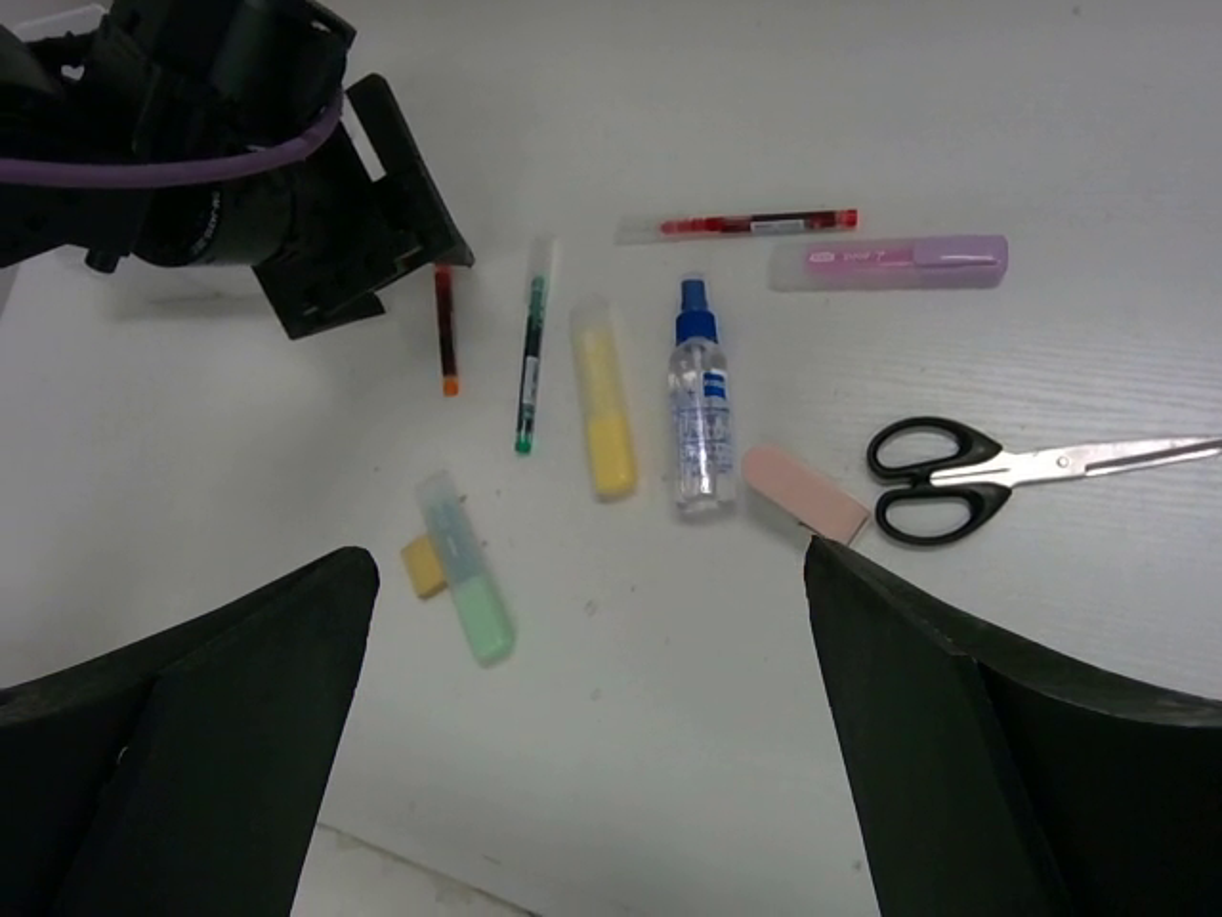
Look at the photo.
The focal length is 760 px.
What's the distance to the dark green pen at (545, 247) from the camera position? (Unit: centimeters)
Close to 48.3 centimeters.
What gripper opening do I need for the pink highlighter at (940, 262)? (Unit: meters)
About 0.026 meters across.
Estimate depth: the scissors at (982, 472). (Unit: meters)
Depth: 0.359 meters.
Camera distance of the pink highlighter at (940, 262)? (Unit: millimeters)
Somewhere near 382 millimeters.
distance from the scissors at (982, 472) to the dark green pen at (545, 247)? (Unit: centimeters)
Around 29.0 centimeters.
